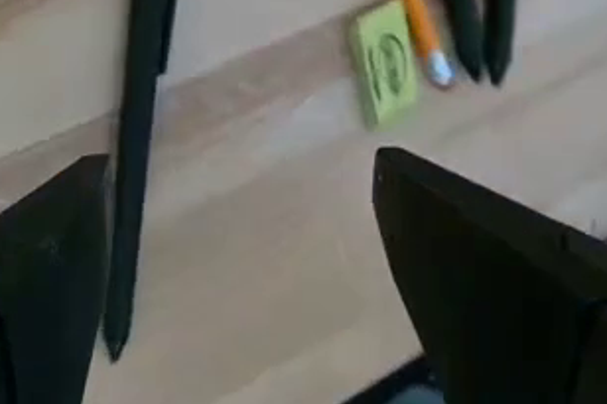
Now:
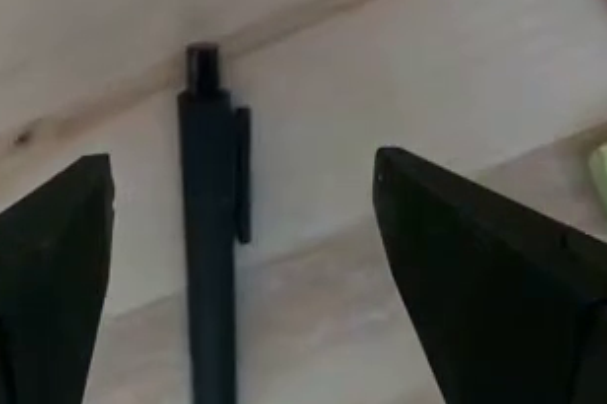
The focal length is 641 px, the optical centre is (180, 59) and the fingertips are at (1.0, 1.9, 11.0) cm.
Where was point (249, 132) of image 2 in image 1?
out of view
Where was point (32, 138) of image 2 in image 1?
out of view
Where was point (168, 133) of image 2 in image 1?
out of view
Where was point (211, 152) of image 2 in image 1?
[150, 9]
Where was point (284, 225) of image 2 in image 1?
[185, 62]
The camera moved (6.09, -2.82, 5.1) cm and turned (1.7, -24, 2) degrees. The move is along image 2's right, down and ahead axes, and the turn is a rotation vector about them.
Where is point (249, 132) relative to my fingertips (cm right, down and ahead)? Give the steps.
Match in image 1: out of view, so can't triangulate
Estimated depth ~ 12.2 cm
Right of the camera = (x - centre x) * depth / focal length = (249 - 180) * 12.2 / 641 = 1.3 cm
Down from the camera = (y - centre y) * depth / focal length = (132 - 59) * 12.2 / 641 = 1.4 cm
Offset = (right, down, depth) - fingertips = (1.3, 1.4, 12.2) - (1.0, 1.9, 11.0) = (0.3, -0.5, 1.2) cm
Between the fingers? maybe
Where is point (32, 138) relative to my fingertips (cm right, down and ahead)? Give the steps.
Match in image 1: out of view, so can't triangulate
Estimated depth ~ 12.4 cm
Right of the camera = (x - centre x) * depth / focal length = (32 - 180) * 12.4 / 641 = -2.9 cm
Down from the camera = (y - centre y) * depth / focal length = (138 - 59) * 12.4 / 641 = 1.5 cm
Offset = (right, down, depth) - fingertips = (-2.9, 1.5, 12.4) - (1.0, 1.9, 11.0) = (-3.9, -0.4, 1.4) cm
Between the fingers? maybe
